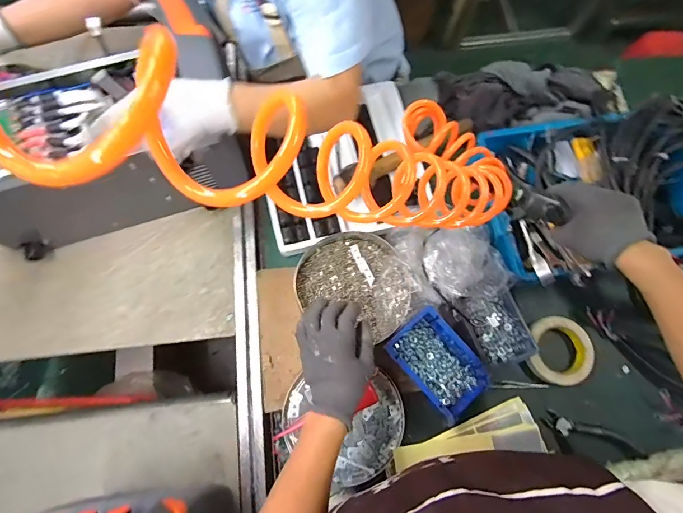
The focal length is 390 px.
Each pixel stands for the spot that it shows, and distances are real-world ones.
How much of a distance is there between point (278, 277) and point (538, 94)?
61.0 centimetres

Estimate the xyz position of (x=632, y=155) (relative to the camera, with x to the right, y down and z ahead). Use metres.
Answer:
(0.487, -0.168, 0.648)

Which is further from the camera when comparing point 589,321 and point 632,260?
point 589,321

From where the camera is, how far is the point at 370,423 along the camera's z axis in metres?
0.62

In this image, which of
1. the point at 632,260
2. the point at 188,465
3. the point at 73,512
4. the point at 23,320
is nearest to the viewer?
the point at 73,512

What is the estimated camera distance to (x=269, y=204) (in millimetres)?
690

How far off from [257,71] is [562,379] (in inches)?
29.50

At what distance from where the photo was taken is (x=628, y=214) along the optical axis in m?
0.47

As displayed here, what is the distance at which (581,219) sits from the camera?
19.19 inches

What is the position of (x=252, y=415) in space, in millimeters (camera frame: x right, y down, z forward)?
(-148, 266, 646)

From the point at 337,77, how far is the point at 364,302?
353 millimetres

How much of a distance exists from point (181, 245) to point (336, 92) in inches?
15.58

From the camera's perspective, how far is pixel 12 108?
56.7 cm

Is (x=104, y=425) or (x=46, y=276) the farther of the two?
(x=46, y=276)

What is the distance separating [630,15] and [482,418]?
221.8 centimetres

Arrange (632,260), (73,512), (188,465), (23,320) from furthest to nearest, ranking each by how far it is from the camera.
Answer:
(23,320), (188,465), (632,260), (73,512)

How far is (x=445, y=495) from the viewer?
258 millimetres

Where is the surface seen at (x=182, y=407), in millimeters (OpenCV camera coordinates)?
(-265, 252, 644)

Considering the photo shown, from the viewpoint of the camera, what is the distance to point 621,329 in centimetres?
68.8

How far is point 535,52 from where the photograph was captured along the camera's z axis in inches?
76.96

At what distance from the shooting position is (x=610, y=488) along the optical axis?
251 mm

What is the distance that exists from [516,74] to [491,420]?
2.125 feet

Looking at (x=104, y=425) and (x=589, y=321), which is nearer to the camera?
(x=104, y=425)
